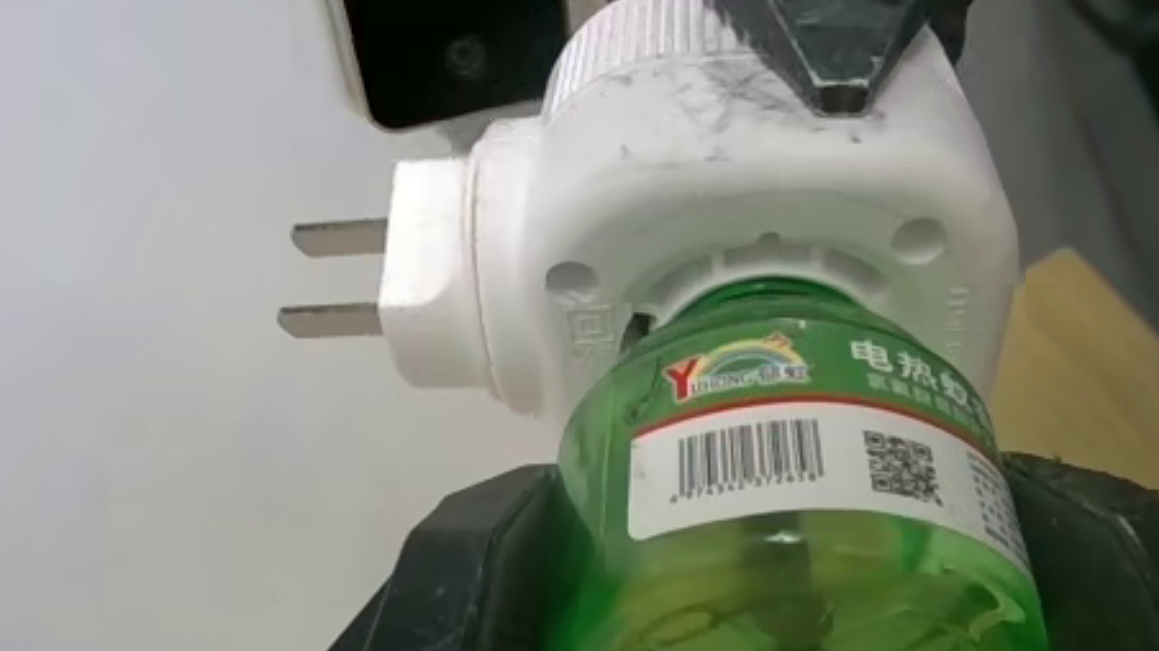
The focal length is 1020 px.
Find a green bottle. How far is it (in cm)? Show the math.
Position in the image: (803, 606)
Edges: (575, 534), (1019, 534)
Size in the image = 1019 − 575 = 444 px
Physical size ≈ 3.5 cm
Distance = focal length × physical size ÷ size in the image = 1020 × 3.5 ÷ 444 = 8.0 cm
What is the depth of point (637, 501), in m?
0.078
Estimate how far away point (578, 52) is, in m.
0.117
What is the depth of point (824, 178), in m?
0.100
